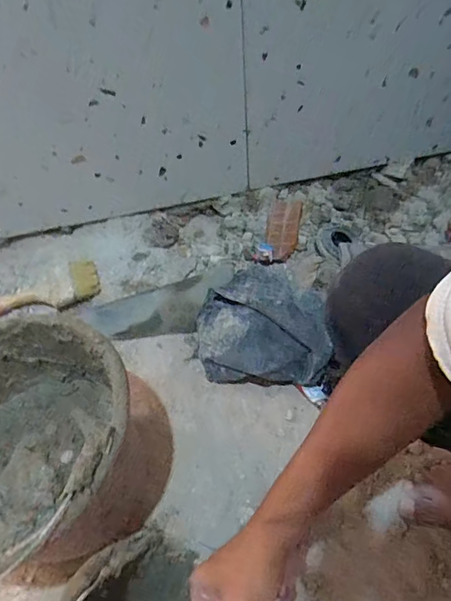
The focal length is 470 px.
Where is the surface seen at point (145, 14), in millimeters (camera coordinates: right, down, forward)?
(-119, -426, 728)

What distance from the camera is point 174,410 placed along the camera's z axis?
68.7cm

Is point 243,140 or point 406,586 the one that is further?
point 243,140

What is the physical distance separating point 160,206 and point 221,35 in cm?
32.7

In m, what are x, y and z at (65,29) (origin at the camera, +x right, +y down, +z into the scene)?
(-0.232, -0.393, 0.710)

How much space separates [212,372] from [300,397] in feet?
0.467

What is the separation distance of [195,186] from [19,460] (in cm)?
60.2

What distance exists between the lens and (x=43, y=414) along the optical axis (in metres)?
0.605

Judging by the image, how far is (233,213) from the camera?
0.970m

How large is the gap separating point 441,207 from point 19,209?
32.43 inches

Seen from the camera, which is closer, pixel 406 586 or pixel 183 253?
pixel 406 586

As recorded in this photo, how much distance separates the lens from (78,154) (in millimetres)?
850

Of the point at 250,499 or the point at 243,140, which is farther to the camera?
the point at 243,140

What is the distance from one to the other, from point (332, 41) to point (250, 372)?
2.081 feet

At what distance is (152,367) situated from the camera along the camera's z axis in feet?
2.406

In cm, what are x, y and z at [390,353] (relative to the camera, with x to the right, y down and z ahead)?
(12.9, 4.2, 35.8)

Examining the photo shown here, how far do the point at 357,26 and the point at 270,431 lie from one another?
70.5cm

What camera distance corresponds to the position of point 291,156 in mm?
944

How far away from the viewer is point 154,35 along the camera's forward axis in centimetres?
75.5

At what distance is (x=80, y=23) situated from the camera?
0.711 m

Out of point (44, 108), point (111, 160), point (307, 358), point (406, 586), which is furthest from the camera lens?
point (111, 160)

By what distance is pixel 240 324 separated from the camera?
0.709 meters

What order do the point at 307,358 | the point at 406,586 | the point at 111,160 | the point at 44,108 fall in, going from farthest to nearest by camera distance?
the point at 111,160 > the point at 44,108 > the point at 307,358 > the point at 406,586
